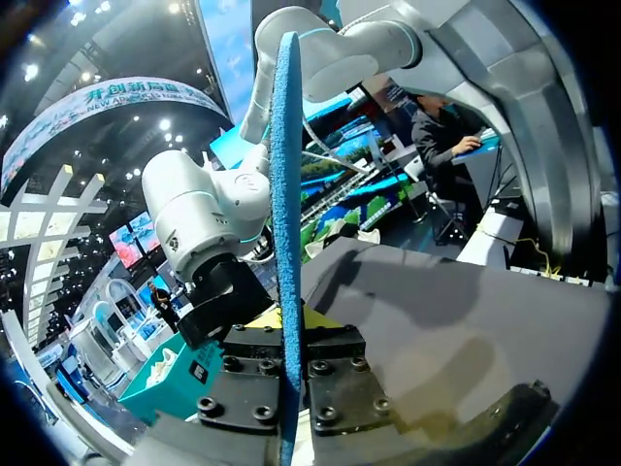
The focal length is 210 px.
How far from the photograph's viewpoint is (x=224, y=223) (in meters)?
0.233

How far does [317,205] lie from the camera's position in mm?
2402

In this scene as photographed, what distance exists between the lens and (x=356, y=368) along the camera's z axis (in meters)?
0.065

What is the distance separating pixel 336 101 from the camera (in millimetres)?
2193

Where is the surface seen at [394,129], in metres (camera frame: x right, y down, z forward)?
(2.165, -2.445, 4.113)

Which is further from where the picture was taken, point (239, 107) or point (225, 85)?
point (239, 107)

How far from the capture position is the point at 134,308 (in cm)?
362.5

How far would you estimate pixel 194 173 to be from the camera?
244 mm

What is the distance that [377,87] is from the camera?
4007mm

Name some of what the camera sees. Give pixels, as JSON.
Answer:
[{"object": "insole", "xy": [286, 193]}]

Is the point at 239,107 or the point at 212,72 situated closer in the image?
the point at 212,72

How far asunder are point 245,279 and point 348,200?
2326 mm

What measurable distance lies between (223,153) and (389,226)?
7.484ft

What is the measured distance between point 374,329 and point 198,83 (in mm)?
5457

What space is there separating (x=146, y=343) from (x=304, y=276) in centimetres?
490.0

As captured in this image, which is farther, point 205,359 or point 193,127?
point 193,127

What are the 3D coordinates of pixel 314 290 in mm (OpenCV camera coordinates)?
(36, 183, 626)

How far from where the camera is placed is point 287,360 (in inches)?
2.78
